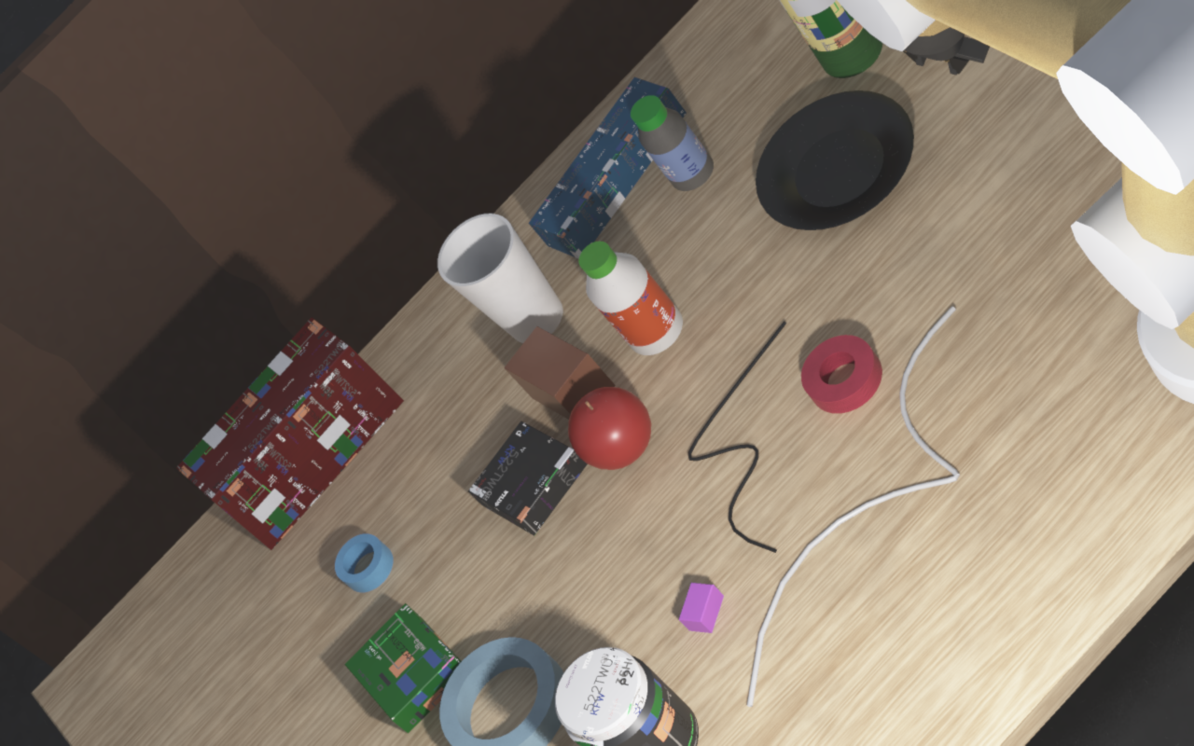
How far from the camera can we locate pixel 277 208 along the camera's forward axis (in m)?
2.479

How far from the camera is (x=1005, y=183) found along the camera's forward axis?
2095mm

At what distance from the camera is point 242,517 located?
222.9 centimetres

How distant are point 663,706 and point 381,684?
11.90 inches

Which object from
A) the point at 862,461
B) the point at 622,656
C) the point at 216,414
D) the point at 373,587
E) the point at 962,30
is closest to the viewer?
the point at 962,30

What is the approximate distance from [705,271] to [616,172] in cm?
14.3

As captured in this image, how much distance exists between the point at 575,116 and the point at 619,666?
2.996 ft

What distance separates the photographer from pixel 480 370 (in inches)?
89.18

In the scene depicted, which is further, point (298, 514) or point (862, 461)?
point (298, 514)

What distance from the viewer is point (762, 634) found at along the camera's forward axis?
1.962m

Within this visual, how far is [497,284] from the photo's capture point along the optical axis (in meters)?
2.170

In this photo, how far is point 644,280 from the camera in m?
2.124

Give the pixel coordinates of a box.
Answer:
(405, 668)

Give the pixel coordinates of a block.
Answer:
[555,372]

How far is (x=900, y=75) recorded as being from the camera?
221.6 centimetres

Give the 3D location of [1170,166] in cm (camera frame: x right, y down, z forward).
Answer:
(34.5, -12.4, 149.4)

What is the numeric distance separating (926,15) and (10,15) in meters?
2.693

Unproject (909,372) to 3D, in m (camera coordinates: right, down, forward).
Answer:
(0.255, 0.000, 2.032)

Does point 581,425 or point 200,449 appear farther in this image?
point 200,449
